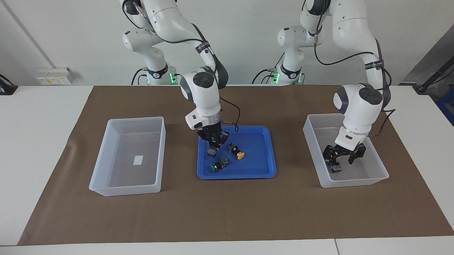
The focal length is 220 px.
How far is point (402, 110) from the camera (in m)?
1.17
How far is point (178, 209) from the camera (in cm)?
84.0
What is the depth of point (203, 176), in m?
0.90
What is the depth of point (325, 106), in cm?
116.8
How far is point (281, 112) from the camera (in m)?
1.14
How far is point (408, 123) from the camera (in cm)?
112.6
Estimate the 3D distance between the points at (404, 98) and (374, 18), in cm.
77.4
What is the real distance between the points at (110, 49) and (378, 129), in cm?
191.5
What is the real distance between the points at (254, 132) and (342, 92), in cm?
42.4
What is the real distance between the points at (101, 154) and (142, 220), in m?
0.31
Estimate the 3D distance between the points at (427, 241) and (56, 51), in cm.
249.2
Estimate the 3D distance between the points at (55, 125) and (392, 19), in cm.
229.1
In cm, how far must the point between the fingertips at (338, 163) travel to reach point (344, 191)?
11.9
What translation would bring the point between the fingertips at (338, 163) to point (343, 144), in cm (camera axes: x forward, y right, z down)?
-17.2, -7.0, -9.1
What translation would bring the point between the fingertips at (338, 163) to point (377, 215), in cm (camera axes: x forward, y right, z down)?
-5.4, 12.2, 19.6
